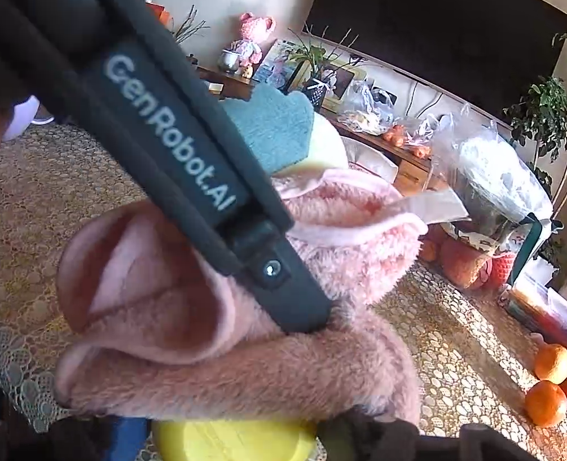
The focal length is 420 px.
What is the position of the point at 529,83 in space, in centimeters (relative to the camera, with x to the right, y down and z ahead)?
(107.4, -67.9, 153.0)

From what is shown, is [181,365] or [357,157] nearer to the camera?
[181,365]

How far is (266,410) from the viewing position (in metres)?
0.108

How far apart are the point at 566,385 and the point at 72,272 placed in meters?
0.533

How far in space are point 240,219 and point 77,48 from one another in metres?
0.048

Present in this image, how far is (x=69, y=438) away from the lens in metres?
0.071

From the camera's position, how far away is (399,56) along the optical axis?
1805mm

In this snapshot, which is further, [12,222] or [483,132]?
[483,132]

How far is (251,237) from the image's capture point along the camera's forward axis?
0.089 metres

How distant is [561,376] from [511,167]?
0.281 metres

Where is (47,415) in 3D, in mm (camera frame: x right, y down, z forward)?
(-127, 96, 185)

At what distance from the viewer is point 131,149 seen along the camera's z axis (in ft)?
0.226

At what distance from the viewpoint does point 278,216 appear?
89 millimetres

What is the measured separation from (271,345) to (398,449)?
49 mm

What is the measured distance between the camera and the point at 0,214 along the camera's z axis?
31.4 centimetres

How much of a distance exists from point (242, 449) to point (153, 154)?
0.270 ft

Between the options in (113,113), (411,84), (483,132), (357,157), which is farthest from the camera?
(411,84)

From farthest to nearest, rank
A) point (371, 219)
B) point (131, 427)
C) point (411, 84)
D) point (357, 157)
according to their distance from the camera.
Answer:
point (411, 84) → point (357, 157) → point (371, 219) → point (131, 427)

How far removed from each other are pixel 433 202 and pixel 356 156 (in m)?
0.465

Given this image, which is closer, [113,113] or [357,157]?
[113,113]

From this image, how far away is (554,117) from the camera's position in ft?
4.640

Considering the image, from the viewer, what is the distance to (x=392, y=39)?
179.7 cm

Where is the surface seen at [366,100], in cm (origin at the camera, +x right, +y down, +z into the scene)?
(33.9, -53.2, 162.5)
